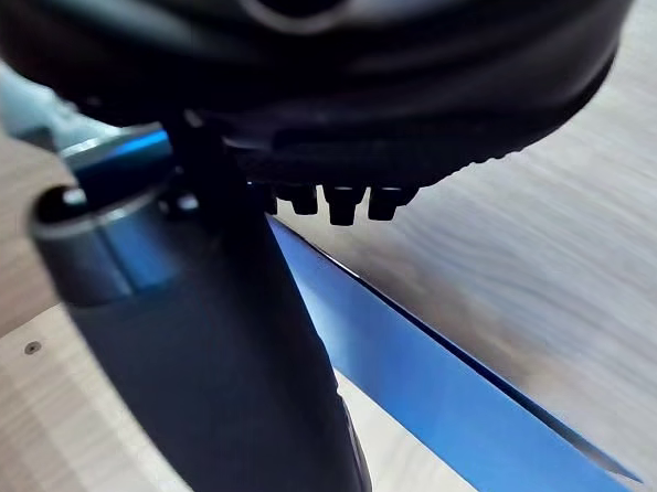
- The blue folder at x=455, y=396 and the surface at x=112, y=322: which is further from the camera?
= blue folder at x=455, y=396
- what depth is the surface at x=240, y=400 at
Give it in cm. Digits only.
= 6.5
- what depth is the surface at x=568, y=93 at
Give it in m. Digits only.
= 0.052
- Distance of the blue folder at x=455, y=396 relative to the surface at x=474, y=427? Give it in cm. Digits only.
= 1.8
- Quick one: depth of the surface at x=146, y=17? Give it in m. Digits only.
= 0.038
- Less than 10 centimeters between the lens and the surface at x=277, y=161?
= Yep
